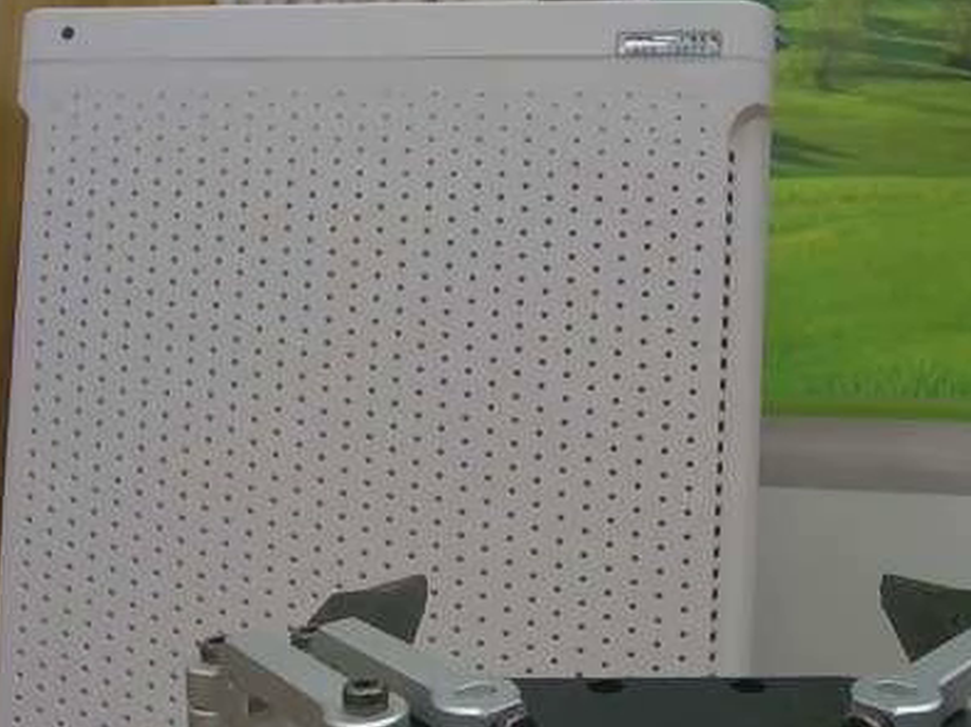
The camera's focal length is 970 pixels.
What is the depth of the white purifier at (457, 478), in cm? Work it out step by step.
Actual size ≈ 54.3 cm
Edge pixels: (8, 461), (752, 490)
Size in the image = √((752 − 8)² + (490 − 461)²) = 745 px
Depth = focal length × actual size / size in the image = 970 × 54.3 / 745 = 70.7 cm
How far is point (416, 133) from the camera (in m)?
0.678
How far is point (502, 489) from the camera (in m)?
0.663
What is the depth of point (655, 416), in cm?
65.1
